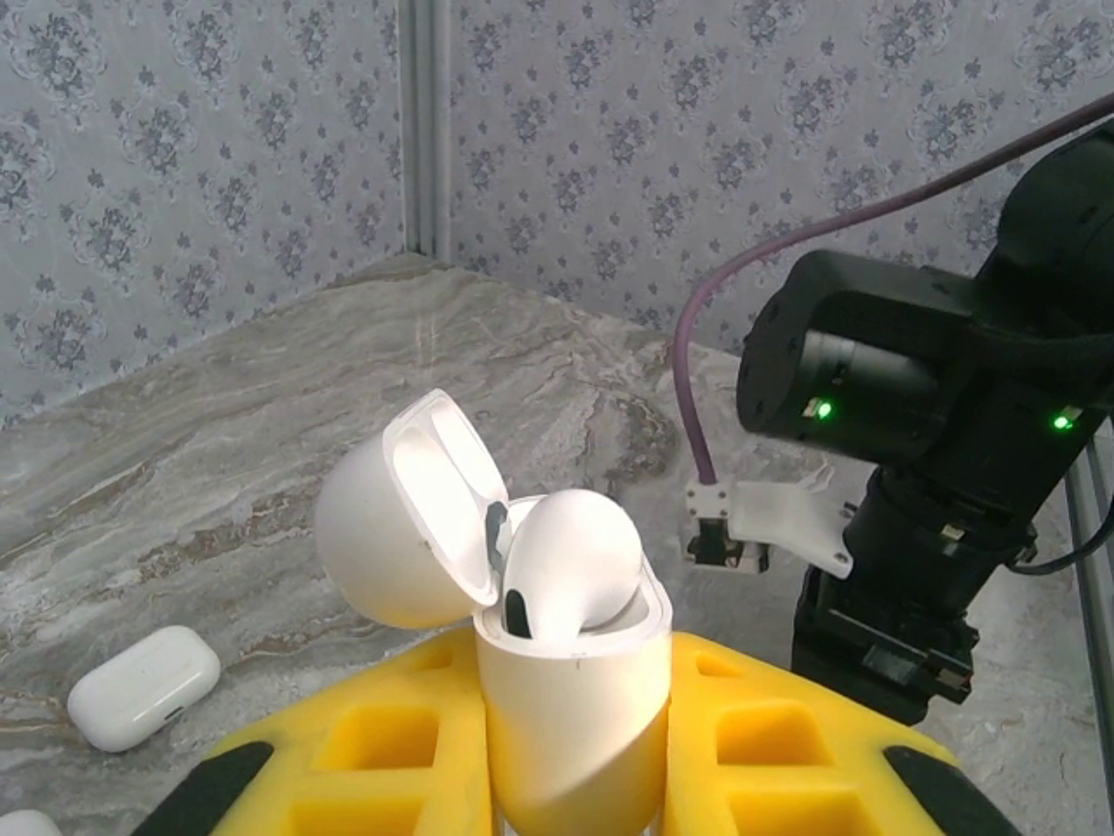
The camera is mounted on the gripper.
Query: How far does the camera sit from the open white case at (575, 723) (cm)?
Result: 6.4 cm
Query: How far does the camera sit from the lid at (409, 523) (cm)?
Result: 6.9 cm
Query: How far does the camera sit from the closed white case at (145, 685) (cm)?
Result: 31.6 cm
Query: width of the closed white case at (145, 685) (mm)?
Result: 39 mm
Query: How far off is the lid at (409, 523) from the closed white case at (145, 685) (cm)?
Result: 32.4 cm
